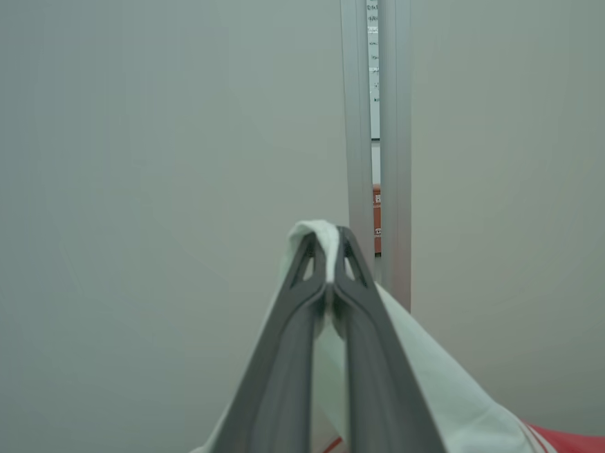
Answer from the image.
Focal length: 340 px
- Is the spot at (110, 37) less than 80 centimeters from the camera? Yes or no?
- Yes.
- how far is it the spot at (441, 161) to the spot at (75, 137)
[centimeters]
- 42.8 centimeters.
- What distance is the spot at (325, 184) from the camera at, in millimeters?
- 406 millimeters.
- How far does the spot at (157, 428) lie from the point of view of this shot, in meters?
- 0.448 meters.
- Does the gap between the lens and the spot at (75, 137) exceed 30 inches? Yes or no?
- No.
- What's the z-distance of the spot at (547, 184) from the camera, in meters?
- 0.418 meters.
